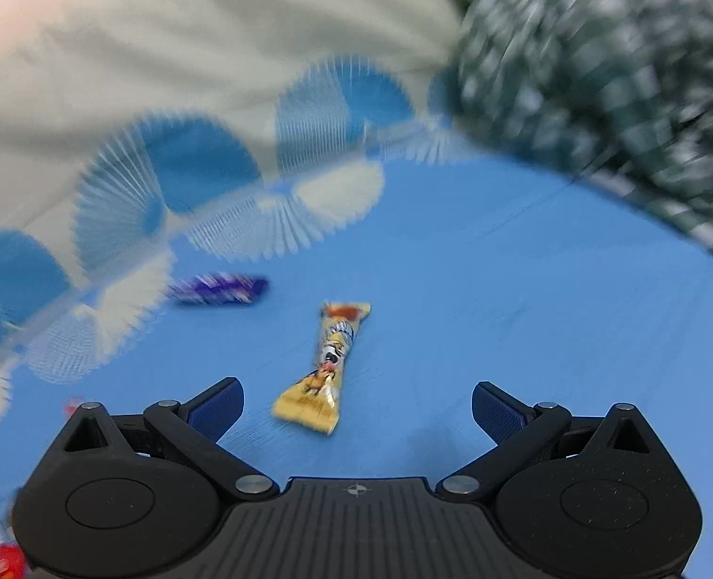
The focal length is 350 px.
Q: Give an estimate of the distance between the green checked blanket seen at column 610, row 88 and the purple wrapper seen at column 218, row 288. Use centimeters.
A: 49.0 cm
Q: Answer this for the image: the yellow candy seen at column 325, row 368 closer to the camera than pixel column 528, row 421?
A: No
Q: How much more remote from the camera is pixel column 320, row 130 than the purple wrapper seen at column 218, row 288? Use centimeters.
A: 14.2 cm
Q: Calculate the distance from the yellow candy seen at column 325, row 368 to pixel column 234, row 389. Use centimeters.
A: 10.9 cm
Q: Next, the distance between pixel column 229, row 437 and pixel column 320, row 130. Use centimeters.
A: 41.0 cm
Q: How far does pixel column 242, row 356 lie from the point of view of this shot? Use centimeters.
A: 27.1 cm
